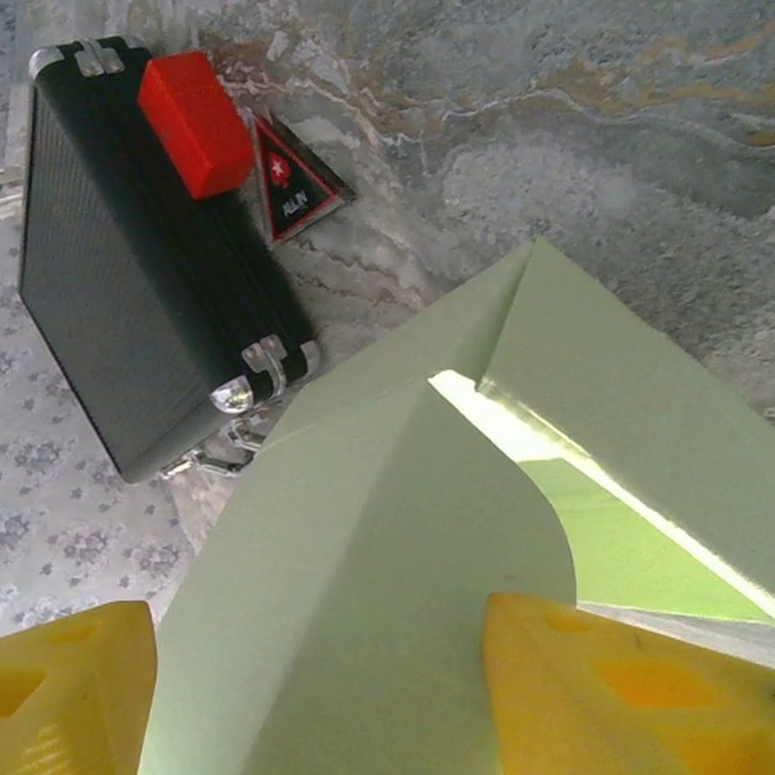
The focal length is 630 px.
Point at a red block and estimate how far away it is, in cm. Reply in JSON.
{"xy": [192, 117], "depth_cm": 29.3}
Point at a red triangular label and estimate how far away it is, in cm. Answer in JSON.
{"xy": [301, 189], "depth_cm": 27.9}
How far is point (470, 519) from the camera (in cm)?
12.2
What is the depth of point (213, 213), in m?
0.320
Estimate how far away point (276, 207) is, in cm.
29.9
